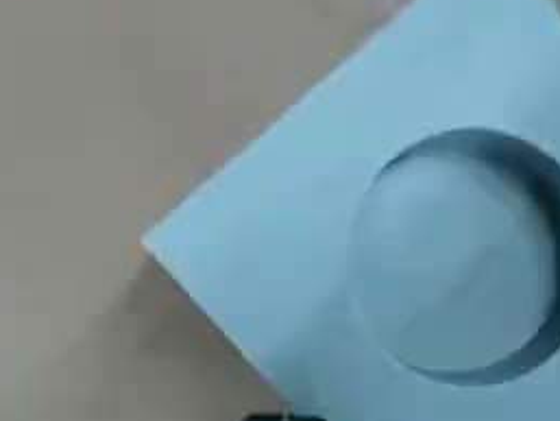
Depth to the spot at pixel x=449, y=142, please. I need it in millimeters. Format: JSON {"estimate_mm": 168}
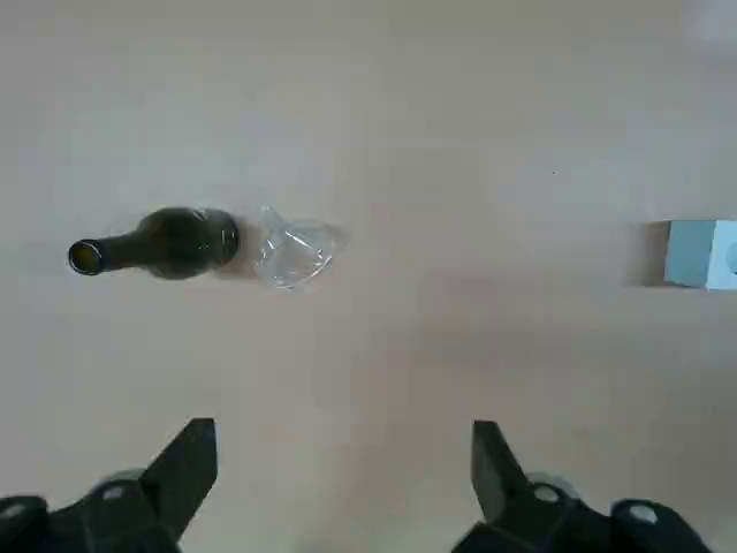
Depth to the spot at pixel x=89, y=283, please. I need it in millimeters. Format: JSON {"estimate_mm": 642}
